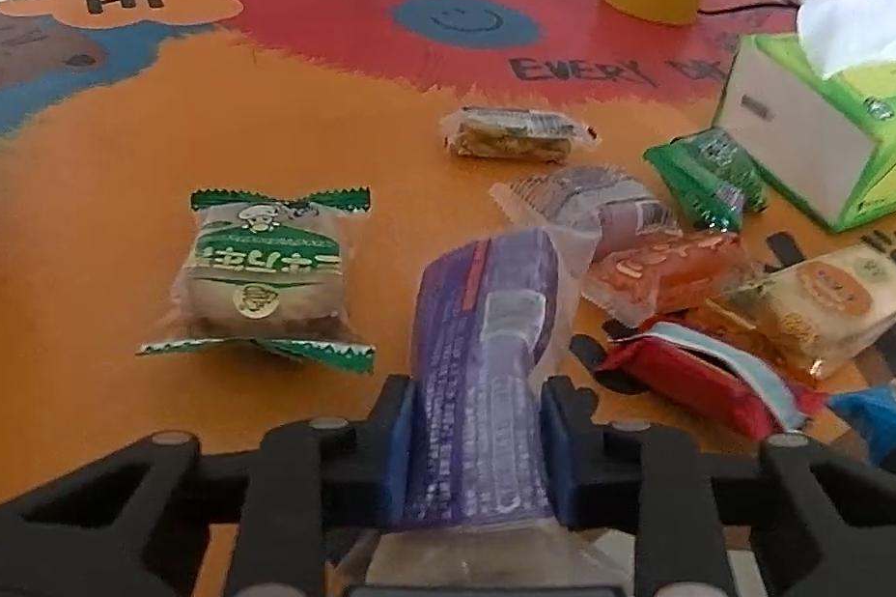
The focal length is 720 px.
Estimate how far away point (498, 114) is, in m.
0.306
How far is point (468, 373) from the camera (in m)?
0.136
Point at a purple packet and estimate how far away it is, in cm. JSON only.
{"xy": [486, 316], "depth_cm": 14.7}
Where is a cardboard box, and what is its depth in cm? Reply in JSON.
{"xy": [855, 146], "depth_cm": 29.1}
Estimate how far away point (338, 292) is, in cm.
19.7
